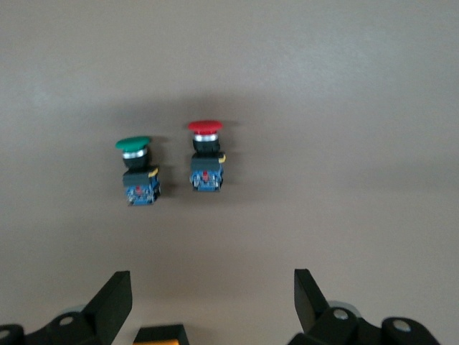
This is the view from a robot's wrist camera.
[request] How far are you from the green-capped button? Measure from the fingertips. In m, please. Format: JSON
[reply] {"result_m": 0.202}
